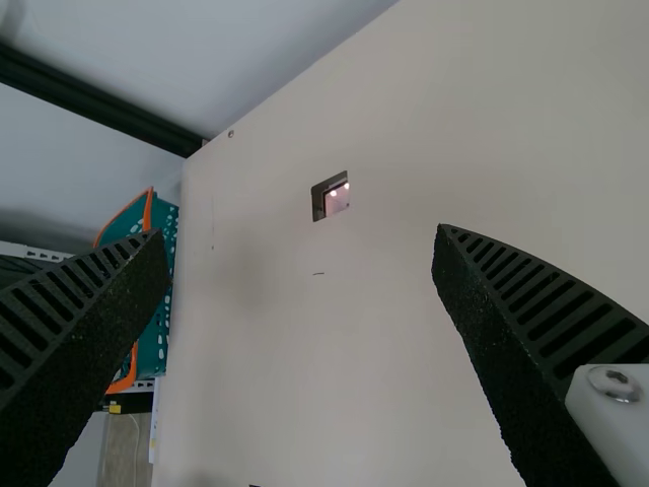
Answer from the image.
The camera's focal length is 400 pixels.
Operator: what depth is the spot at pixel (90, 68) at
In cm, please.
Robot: Somewhere near 64.2 centimeters.
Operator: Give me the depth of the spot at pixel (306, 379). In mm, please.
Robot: 466 millimeters from the camera.
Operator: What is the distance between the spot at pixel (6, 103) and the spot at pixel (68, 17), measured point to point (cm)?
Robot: 27.6 centimeters or so.
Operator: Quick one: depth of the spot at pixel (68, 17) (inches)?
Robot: The camera is 21.9 inches from the spot at pixel (68, 17).
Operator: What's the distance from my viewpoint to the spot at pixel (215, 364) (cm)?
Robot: Depth: 59.8 centimeters.
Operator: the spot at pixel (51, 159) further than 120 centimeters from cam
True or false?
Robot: false
